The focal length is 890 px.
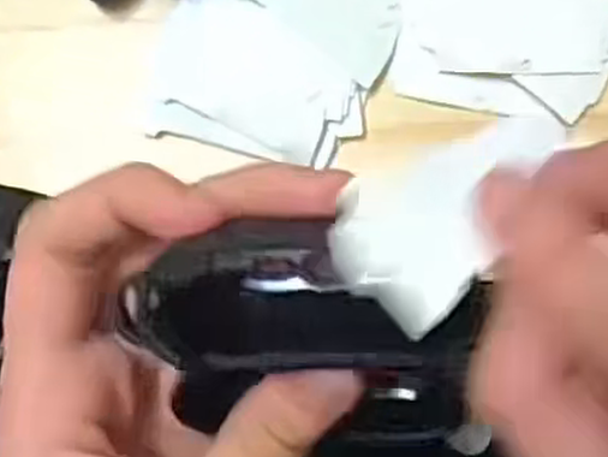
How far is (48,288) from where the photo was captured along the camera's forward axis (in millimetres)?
187

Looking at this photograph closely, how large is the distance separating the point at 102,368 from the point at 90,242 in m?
0.029

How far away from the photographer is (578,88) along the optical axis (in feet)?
1.178

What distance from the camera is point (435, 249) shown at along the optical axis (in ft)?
0.473

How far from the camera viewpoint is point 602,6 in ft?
1.185

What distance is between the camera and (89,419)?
192mm

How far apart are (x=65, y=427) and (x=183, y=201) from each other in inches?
2.10

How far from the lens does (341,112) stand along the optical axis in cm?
36.3

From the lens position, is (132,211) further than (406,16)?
No

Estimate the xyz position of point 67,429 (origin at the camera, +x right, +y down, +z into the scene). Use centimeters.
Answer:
(-4.8, 4.2, 18.9)

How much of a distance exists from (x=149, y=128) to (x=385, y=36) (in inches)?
4.01

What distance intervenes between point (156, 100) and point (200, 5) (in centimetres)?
4.2

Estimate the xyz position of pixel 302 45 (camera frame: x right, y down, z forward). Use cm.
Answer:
(0.0, -7.4, 36.4)

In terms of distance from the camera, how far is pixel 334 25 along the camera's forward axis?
365 millimetres

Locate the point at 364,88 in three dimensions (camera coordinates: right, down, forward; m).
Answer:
(0.025, -0.057, 0.364)

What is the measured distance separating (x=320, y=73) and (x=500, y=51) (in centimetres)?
7.4

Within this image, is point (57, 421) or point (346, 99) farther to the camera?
point (346, 99)

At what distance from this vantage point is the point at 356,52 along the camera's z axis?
0.364m

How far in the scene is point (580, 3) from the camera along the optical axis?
1.183 ft
